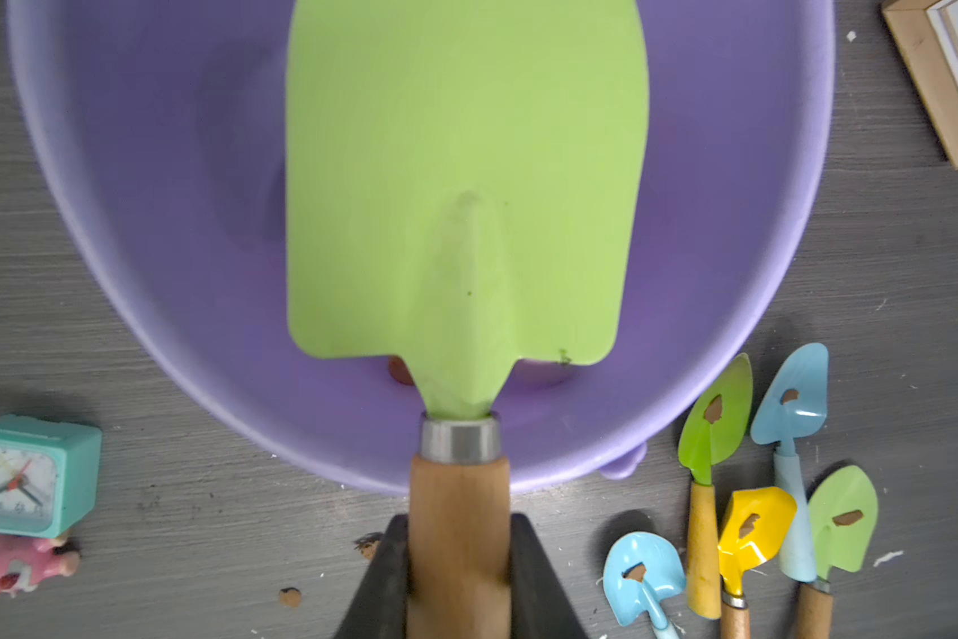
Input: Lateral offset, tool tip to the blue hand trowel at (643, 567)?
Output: Right 0.168 m
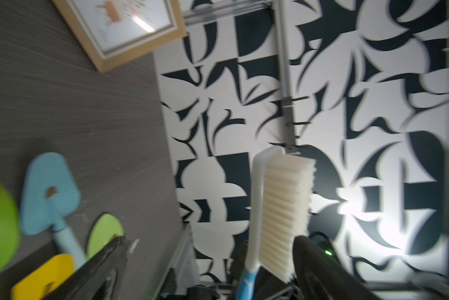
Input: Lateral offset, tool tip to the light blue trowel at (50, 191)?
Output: Left 0.201 m
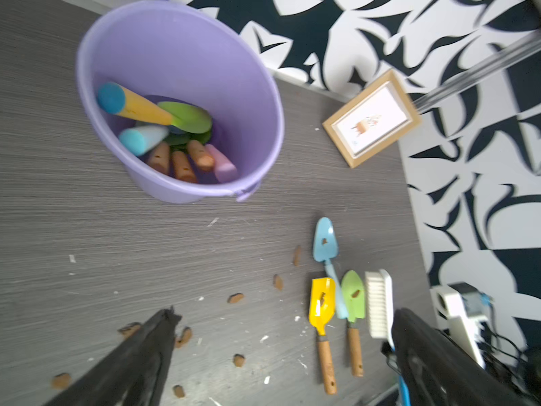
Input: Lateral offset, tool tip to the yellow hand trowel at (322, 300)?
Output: Right 0.086 m
